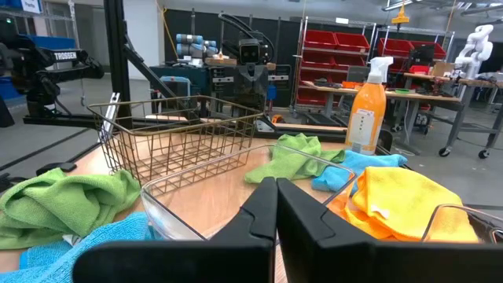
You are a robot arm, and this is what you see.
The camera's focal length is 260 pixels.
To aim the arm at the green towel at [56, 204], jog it 23.4 centimetres left and 11.0 centimetres down.
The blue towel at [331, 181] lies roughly 41.1 centimetres from the fingertips.
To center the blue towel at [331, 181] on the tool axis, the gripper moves 13.9 centimetres right and 18.7 centimetres down.
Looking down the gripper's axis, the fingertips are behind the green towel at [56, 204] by 14.6 centimetres.
